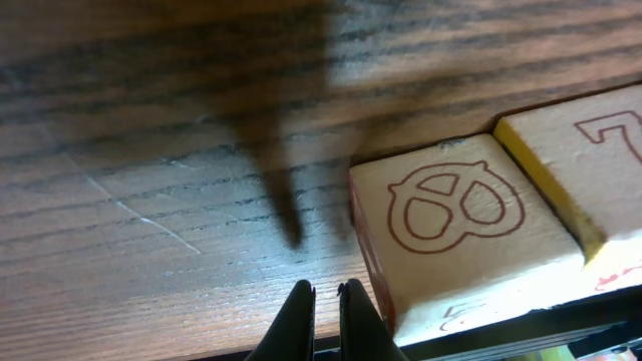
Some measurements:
If this photo were rotated 180 degrees, which side would the red-line drawing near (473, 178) be on, right or left?
Answer: left
If the screen darkens row by row starting at the top, which of the red-line drawing or the pretzel block near (473, 256) goes dark first?
Answer: the red-line drawing
